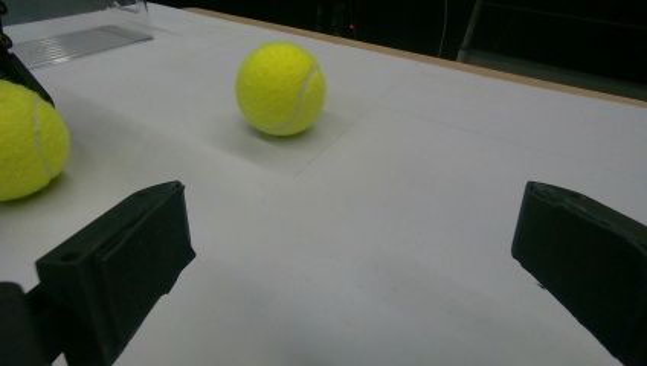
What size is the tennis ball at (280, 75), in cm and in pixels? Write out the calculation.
True size ≈ 6.1 cm
Edges: (280, 43), (280, 134)
Apparent size = 134 − 43 = 91 px
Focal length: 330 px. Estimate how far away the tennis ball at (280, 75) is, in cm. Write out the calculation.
Depth = focal length × true size / apparent size = 330 × 6.1 / 91 = 22.1 cm
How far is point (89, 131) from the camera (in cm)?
24.8
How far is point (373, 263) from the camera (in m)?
0.166
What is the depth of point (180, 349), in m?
0.128
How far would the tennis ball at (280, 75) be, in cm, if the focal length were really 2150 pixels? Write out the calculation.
Depth = focal length × true size / apparent size = 2150 × 6.1 / 91 = 144.1 cm
